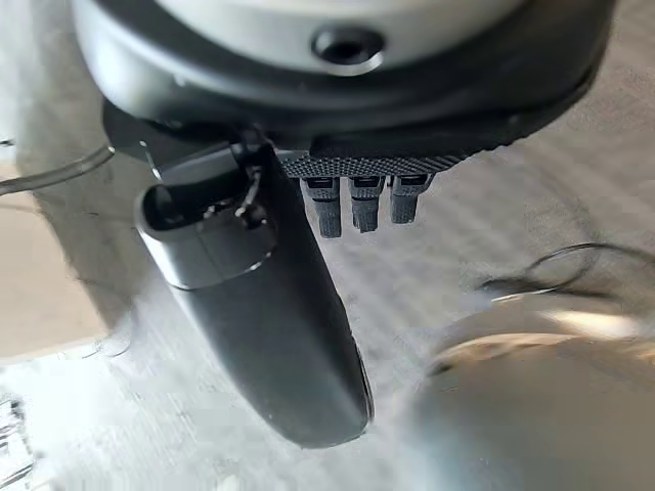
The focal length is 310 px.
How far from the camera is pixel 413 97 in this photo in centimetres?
5.3

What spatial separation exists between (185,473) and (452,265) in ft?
3.604

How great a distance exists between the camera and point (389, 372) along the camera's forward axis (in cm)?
62.2

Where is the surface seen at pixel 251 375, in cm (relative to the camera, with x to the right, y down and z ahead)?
(-2.0, 3.2, 8.1)

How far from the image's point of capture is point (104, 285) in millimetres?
1167

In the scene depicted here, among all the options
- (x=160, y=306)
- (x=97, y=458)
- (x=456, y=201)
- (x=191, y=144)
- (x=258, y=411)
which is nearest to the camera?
(x=191, y=144)

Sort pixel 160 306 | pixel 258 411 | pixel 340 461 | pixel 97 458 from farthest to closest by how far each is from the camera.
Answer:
pixel 97 458
pixel 160 306
pixel 340 461
pixel 258 411

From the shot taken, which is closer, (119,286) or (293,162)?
(293,162)

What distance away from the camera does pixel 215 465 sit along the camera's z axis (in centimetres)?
94.2

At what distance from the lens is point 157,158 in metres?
0.059

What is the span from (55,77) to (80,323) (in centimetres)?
94.6

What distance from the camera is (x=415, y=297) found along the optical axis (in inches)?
22.96

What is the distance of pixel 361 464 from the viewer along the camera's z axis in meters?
0.677

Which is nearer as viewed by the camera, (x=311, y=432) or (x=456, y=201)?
(x=311, y=432)

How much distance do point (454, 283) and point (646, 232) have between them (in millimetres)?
265

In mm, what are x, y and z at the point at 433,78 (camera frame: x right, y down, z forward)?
(17, -29, 50)

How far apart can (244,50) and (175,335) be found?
1074mm

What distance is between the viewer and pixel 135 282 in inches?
41.47

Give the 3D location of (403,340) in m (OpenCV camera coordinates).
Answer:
(0.151, 0.164, 0.601)

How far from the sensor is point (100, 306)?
120.1 cm

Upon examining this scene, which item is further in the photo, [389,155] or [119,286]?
[119,286]

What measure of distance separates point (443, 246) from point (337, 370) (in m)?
0.508
